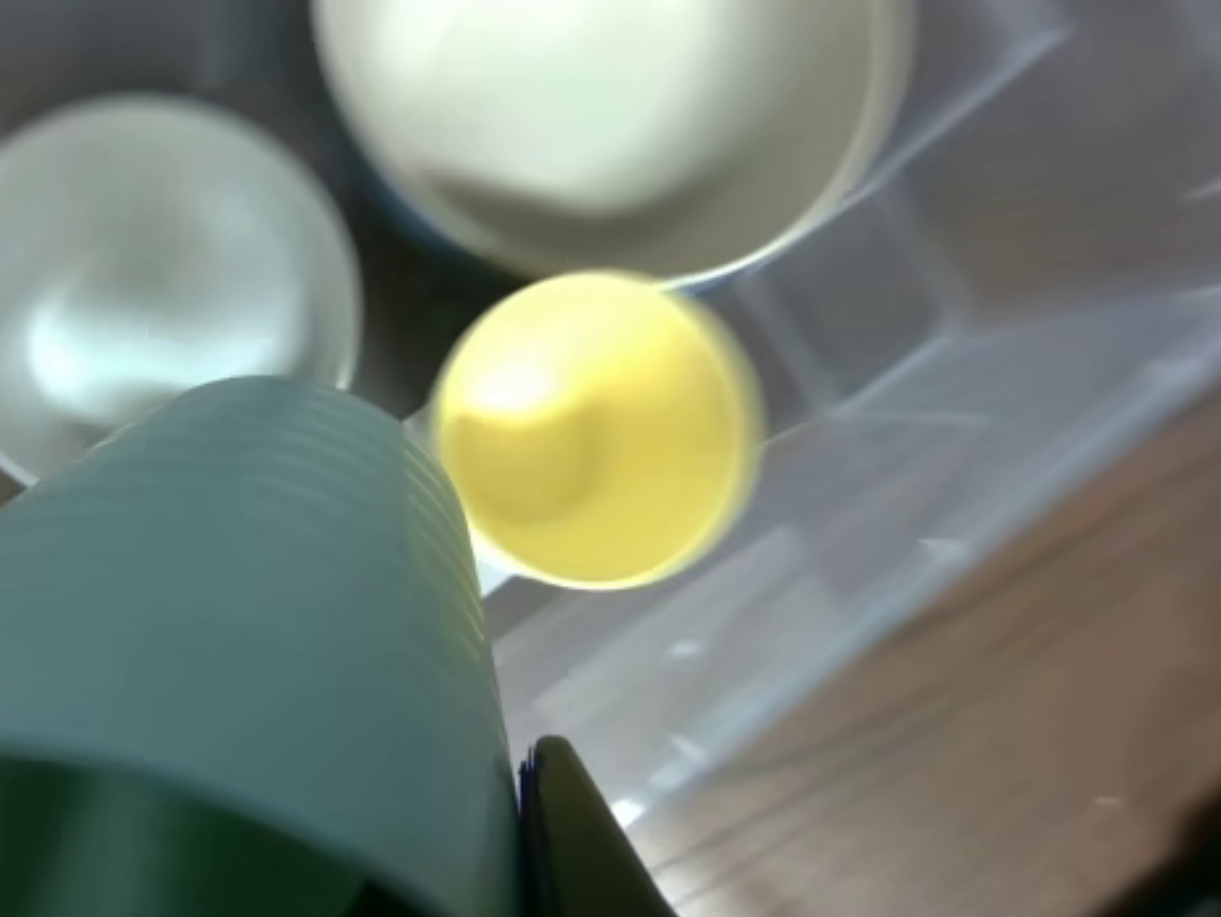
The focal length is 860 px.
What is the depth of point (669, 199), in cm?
29.3
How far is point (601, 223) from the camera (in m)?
0.296
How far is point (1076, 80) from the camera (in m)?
0.367
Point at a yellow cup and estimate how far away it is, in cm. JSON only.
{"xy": [598, 421], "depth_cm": 27.5}
